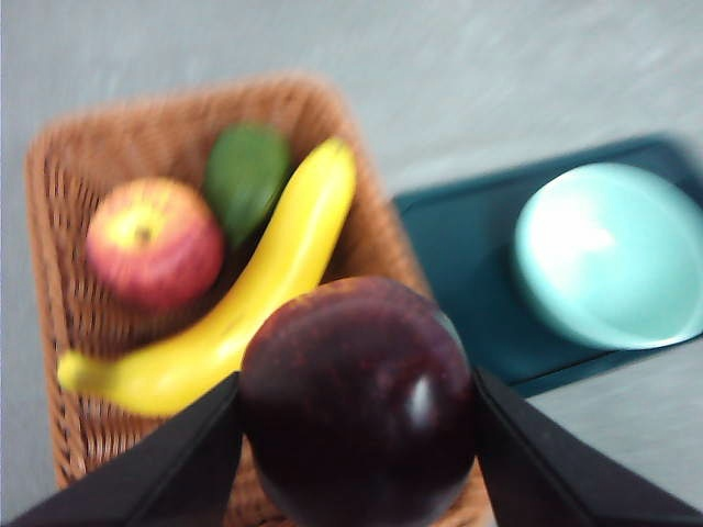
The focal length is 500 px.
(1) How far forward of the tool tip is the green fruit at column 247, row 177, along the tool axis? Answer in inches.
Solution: 7.5 inches
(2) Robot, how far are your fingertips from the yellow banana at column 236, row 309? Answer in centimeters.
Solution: 17.0 centimeters
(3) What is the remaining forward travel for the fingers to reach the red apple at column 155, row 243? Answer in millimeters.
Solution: 146 millimeters
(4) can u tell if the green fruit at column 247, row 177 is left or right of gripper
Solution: left
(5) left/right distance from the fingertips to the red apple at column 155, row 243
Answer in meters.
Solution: 0.109 meters to the left
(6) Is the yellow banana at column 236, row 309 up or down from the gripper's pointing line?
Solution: down
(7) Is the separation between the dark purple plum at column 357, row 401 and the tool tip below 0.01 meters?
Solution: no
